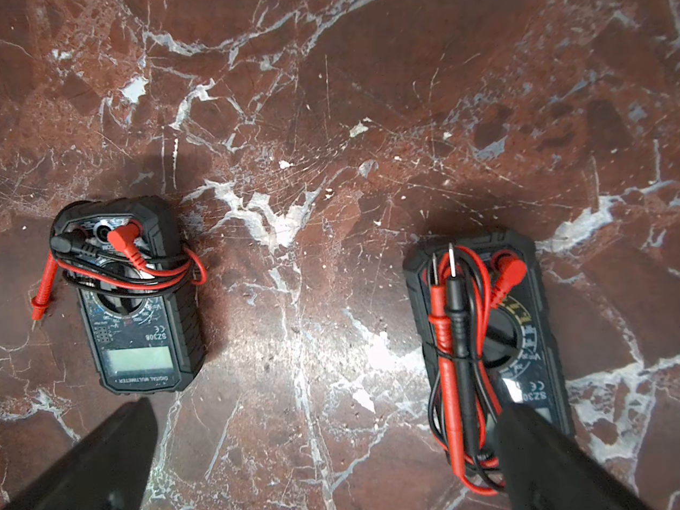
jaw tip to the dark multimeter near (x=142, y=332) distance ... 17.5 cm
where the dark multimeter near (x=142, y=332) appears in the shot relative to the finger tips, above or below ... above
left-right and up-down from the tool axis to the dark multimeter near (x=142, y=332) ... left 11.4 cm and down 7.7 cm
